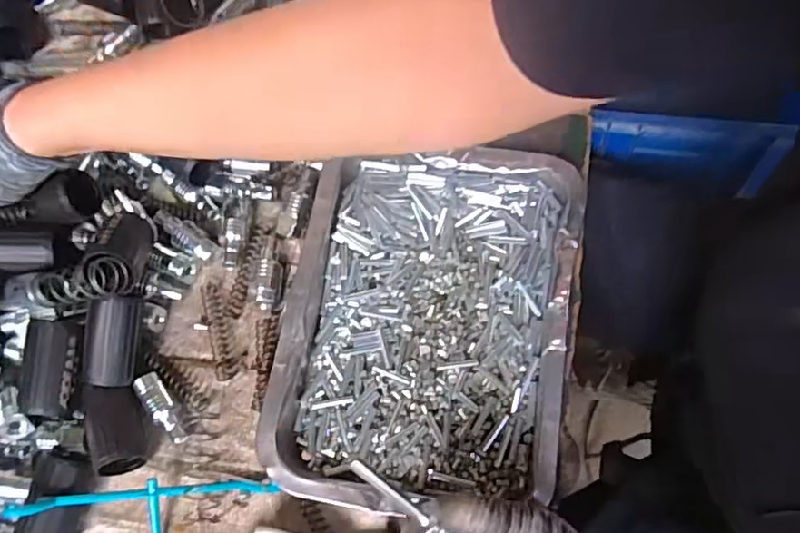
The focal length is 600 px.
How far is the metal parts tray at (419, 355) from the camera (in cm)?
41.2
